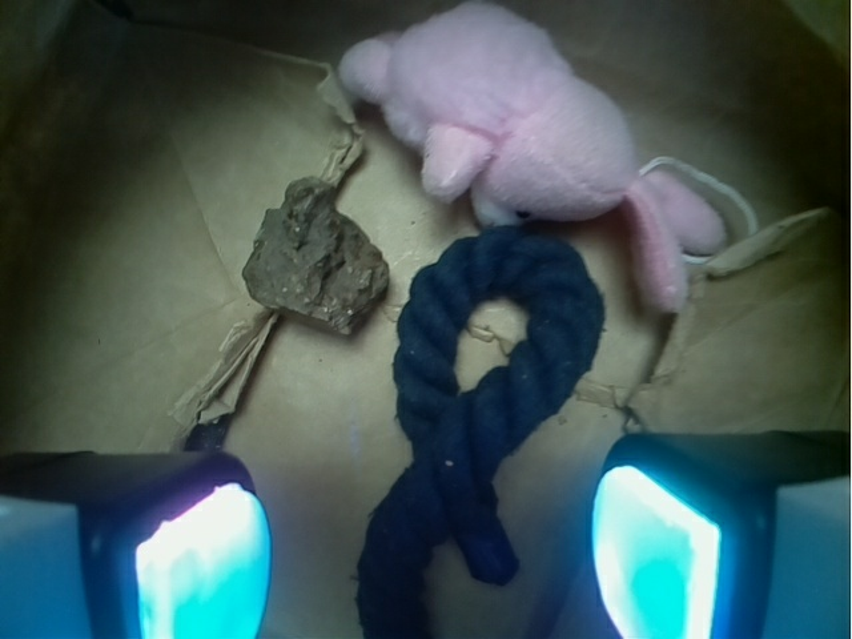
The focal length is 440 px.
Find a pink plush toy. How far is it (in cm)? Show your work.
Pixel: (514, 113)
Edge pixels: (477, 216), (601, 94)
Size in pixels = sqrt((601 - 477)^2 + (216 - 94)^2) = 174 px
True size ≈ 3.9 cm
Depth = focal length * true size / size in pixels = 440 * 3.9 / 174 = 9.9 cm
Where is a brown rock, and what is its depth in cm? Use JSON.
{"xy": [317, 258], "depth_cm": 9.7}
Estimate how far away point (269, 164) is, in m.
0.126
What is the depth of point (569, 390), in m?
0.093
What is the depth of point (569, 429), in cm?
11.4
